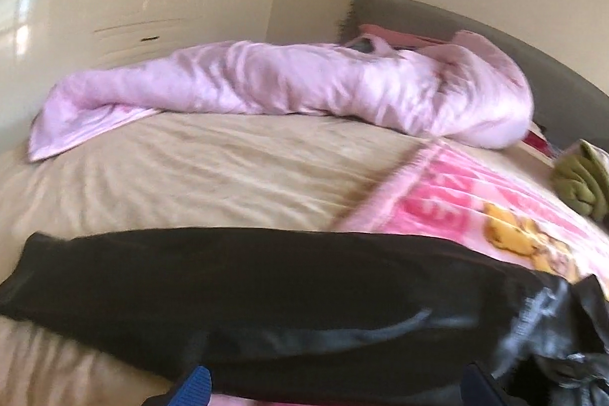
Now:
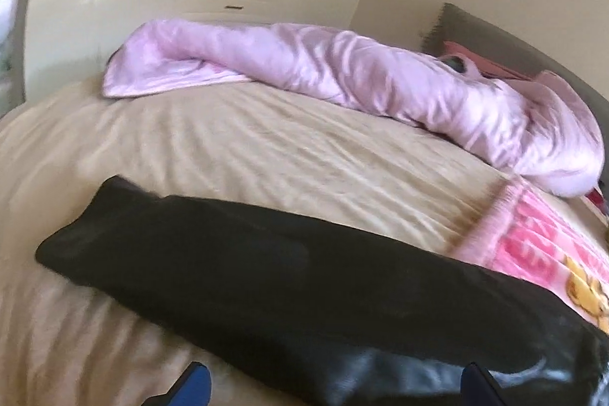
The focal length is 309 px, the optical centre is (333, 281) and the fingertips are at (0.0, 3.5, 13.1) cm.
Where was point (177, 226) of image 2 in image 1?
[79, 260]
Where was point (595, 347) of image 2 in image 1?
[506, 287]
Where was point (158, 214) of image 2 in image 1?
[65, 254]
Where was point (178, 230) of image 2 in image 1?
[77, 264]
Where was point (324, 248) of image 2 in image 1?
[201, 251]
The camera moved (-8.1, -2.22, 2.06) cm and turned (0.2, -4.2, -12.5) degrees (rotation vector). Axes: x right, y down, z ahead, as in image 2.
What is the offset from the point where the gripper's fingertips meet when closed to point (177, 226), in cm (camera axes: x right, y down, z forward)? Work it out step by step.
Same point in image 1: (79, 260)
Lens distortion: too large to triangulate
Depth ≈ 16.9 cm
Right of the camera ≈ -9.6 cm
Down from the camera ≈ -3.4 cm
From the fingertips = (right, down, depth) − fingertips = (-9.6, -3.4, 16.9) − (0.0, 3.5, 13.1) = (-9.6, -6.9, 3.8) cm
Would closing now pinch that exact spot? no
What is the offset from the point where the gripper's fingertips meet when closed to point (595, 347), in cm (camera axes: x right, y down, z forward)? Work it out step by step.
Same point in image 1: (506, 287)
Lens distortion: too large to triangulate
Depth ≈ 20.8 cm
Right of the camera ≈ 24.7 cm
Down from the camera ≈ 6.3 cm
From the fingertips = (right, down, depth) − fingertips = (24.7, 6.3, 20.8) − (0.0, 3.5, 13.1) = (24.7, 2.8, 7.7) cm
Would closing now pinch that exact spot? no
